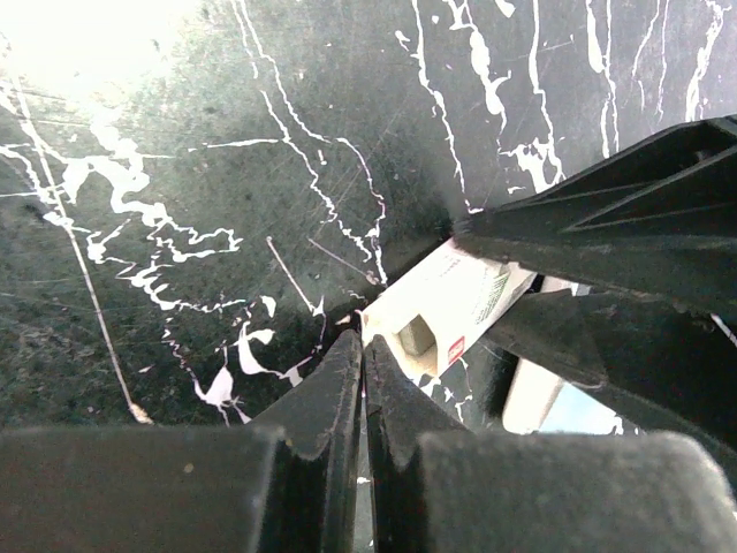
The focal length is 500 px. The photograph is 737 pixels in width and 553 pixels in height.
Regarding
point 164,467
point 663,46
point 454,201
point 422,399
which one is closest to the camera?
point 164,467

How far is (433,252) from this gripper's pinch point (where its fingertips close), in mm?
38

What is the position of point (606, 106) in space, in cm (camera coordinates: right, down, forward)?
(10.6, -7.6, 22.2)

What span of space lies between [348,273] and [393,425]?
7.1 centimetres

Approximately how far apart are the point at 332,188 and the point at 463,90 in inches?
2.31

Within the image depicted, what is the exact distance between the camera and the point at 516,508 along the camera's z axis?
0.100 ft

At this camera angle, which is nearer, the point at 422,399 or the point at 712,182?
the point at 422,399

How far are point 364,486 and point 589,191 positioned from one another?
0.122 m

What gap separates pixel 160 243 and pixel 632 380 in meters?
0.128

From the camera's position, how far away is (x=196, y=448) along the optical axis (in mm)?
33

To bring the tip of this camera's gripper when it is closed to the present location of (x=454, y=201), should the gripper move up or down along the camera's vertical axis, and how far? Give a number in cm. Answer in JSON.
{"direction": "up", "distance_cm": 4.4}

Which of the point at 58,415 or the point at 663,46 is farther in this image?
the point at 663,46

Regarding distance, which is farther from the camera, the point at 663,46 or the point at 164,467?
the point at 663,46

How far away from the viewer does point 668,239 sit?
0.367 ft

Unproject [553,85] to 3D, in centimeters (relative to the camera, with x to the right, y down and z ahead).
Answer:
(7.1, -7.3, 19.1)

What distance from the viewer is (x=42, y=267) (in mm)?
94

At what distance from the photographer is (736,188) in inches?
4.97

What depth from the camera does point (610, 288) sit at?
0.126 m

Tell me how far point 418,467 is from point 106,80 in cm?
9.3

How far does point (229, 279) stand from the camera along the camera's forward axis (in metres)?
0.120

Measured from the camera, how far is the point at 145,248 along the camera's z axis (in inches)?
4.16

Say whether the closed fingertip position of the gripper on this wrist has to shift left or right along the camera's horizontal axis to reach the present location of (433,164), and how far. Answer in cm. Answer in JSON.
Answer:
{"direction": "right", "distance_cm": 2.3}

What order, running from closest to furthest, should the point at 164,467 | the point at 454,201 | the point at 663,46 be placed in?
the point at 164,467, the point at 454,201, the point at 663,46

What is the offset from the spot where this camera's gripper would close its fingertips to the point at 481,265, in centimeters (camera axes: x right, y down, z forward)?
(3.8, -2.3, 0.7)

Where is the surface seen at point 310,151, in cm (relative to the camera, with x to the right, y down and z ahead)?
(-1.5, -3.2, 12.7)

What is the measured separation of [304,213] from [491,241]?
5.7 cm

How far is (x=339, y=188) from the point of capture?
0.135 meters
